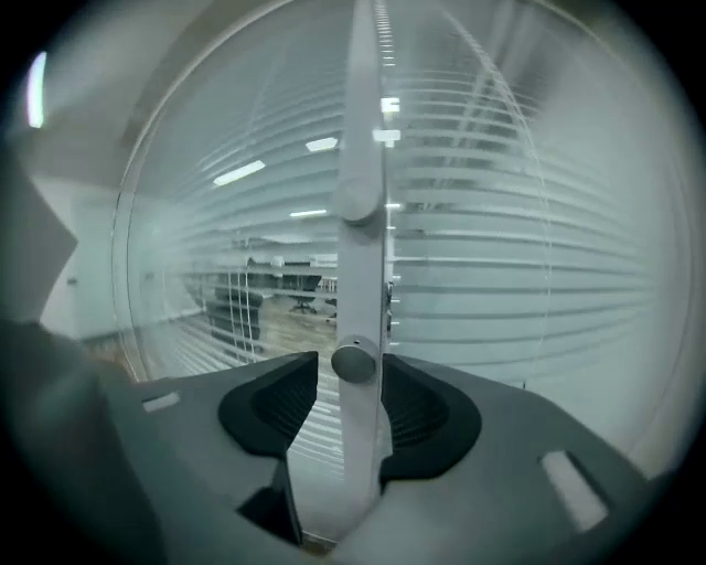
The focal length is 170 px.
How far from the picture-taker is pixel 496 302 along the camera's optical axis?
12.0 centimetres

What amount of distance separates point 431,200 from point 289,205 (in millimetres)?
137

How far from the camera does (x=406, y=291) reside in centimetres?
13.9

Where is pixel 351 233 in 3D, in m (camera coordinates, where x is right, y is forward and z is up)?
(-0.002, 0.109, 0.031)

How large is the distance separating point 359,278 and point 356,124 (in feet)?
0.415

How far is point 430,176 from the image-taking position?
0.127 meters

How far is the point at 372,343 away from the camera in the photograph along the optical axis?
11.8cm

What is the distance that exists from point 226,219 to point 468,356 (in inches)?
12.47

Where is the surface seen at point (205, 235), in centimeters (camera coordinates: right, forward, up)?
(-22.2, 19.7, 6.5)

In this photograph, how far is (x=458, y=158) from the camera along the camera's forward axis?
119 mm

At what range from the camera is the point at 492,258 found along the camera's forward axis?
0.119m

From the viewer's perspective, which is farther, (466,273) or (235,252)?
(235,252)

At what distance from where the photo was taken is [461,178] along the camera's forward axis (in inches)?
4.74

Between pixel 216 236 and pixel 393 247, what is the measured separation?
235 mm

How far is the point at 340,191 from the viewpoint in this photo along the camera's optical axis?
99 millimetres

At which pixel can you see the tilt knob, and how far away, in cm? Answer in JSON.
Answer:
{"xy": [354, 361], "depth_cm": 10.5}

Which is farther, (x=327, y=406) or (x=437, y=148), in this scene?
(x=327, y=406)
